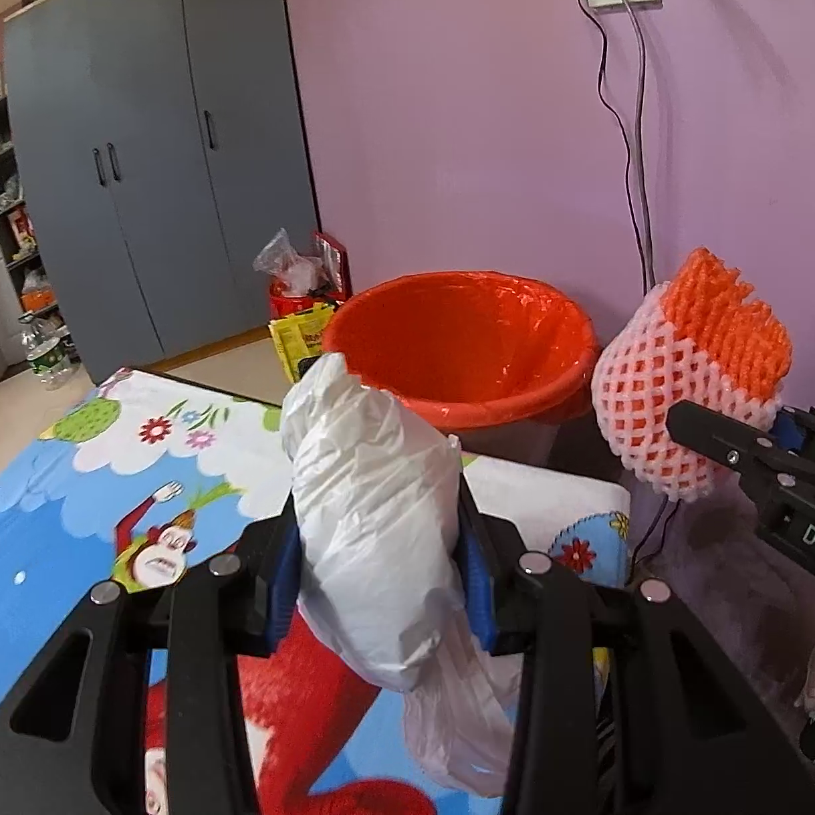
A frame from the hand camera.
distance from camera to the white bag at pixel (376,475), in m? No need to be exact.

That's 0.09 m.

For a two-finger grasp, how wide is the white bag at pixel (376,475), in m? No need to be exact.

Looks like 0.04 m.

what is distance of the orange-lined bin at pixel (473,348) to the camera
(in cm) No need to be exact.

Its depth is about 52 cm.

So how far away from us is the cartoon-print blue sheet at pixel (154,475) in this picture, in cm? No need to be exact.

Roughly 31 cm.

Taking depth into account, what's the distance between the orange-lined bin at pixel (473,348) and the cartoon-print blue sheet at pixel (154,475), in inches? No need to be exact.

Looks like 16 in.

